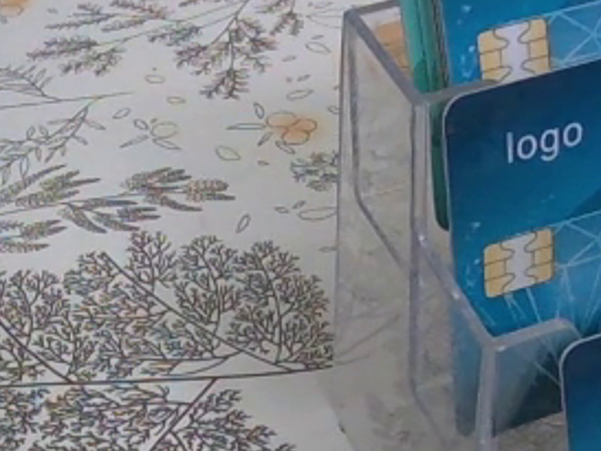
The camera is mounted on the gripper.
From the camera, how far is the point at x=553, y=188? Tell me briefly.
Its depth is about 12.4 cm.

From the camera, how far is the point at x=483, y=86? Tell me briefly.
Its depth is about 11.9 cm.

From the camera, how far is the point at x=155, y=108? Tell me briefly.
Its depth is about 28.3 cm.

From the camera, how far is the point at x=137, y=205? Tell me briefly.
Its depth is about 24.8 cm.

